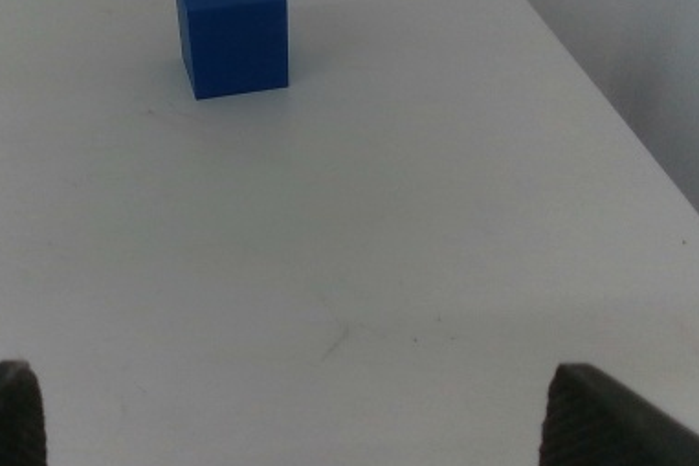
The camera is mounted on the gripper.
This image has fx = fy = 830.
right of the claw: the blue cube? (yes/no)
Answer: No.
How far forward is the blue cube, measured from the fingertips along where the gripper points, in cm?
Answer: 32.5
